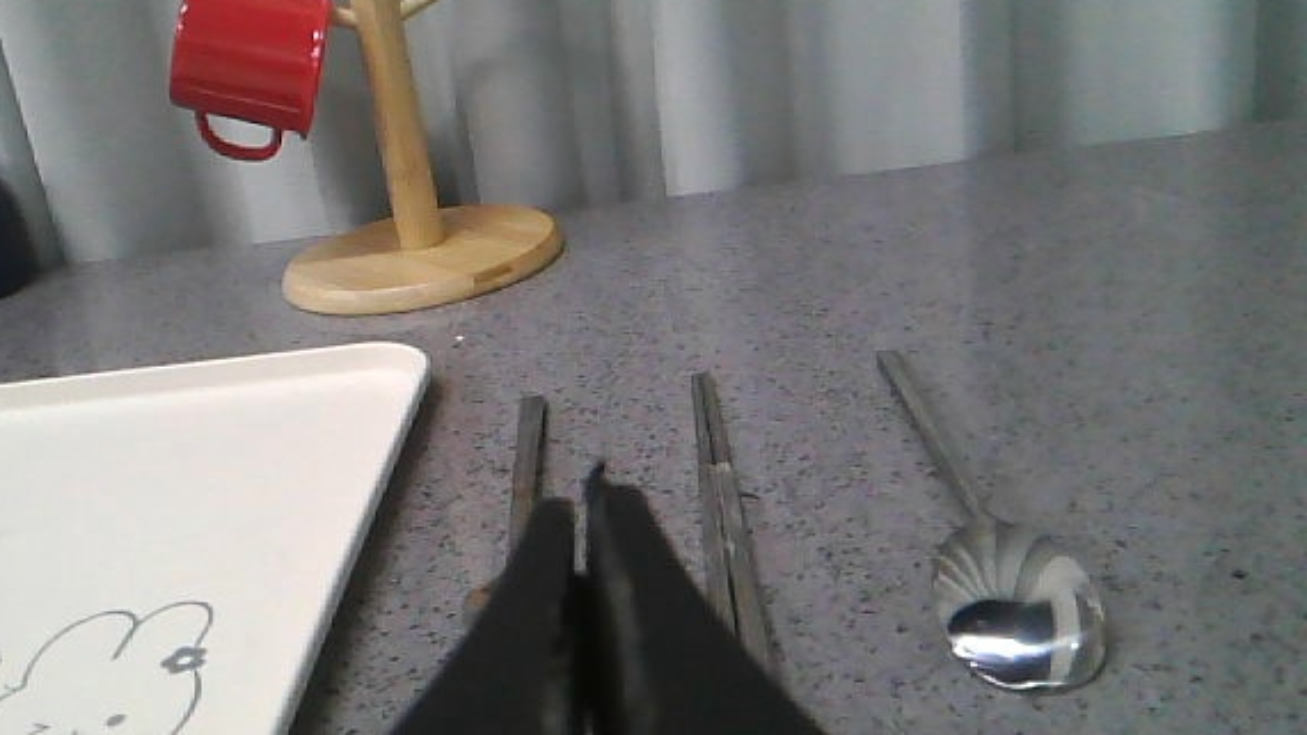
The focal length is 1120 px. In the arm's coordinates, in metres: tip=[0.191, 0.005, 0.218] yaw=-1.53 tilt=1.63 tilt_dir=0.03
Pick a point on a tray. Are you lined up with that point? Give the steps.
Tray: pixel (99, 564)
Spot straight below the gripper: below the image
Error right in the image: about -0.169 m
Error up in the image: about 0.210 m
Image right, in the arm's axes = (cos(yaw), sin(yaw)) = (cos(-1.53), sin(-1.53)) = (0.041, -0.999)
Image up, in the arm's axes = (-sin(yaw), cos(yaw)) = (0.999, 0.041)
Move = error right * image right + error up * image up = -0.169 * (0.041, -0.999) + 0.210 * (0.999, 0.041) = (0.203, 0.177) m
New position = tip + move = (0.191, 0.005) + (0.203, 0.177) = (0.394, 0.182) m
Length of the move = sqrt(0.203^2 + 0.177^2) = 0.269 m
Lined up (within 0.02 m)? 0.269 >= 0.02, so no
